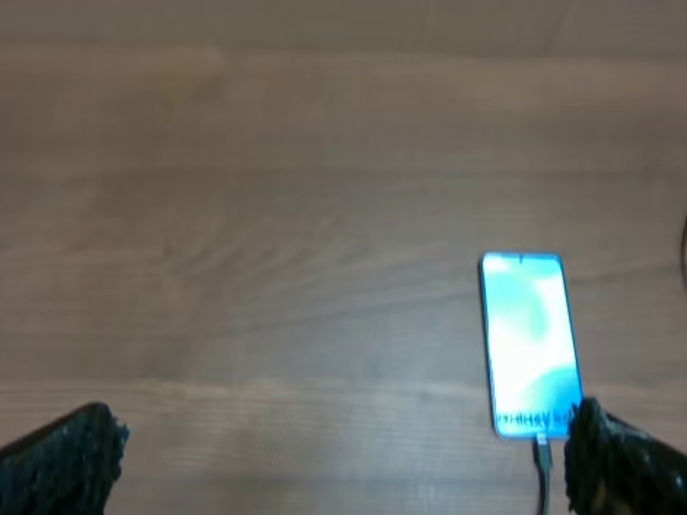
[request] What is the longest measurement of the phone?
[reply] close to 6.2 inches
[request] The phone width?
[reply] Looks like 3.0 inches.
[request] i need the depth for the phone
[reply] 15.5 inches or so.
